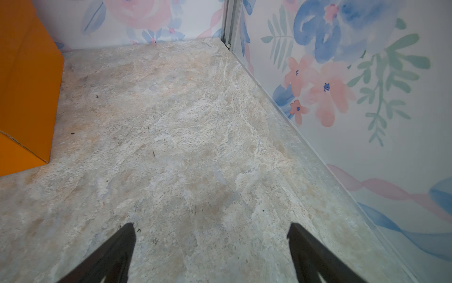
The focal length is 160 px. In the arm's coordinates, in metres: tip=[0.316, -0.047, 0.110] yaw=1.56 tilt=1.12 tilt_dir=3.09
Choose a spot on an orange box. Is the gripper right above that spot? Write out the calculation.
Orange box: pixel (32, 60)
Spot straight below the gripper: (209, 250)
Gap right in the image ≈ -0.266 m
Gap up in the image ≈ 0.205 m
Image right, in the arm's axes = (cos(yaw), sin(yaw)) = (cos(1.56), sin(1.56)) = (0.011, 1.000)
Image up, in the arm's axes = (-sin(yaw), cos(yaw)) = (-1.000, 0.011)
Move = gap right × image right + gap up × image up = -0.266 × (0.011, 1.000) + 0.205 × (-1.000, 0.011) = (-0.208, -0.264) m
Target = tip + move = (0.316, -0.047) + (-0.208, -0.264) = (0.108, -0.311) m
Distance to move = √((-0.208)² + (-0.264)²) = 0.336 m
Lined up (within 0.02 m)? 0.336 ≥ 0.02, so no
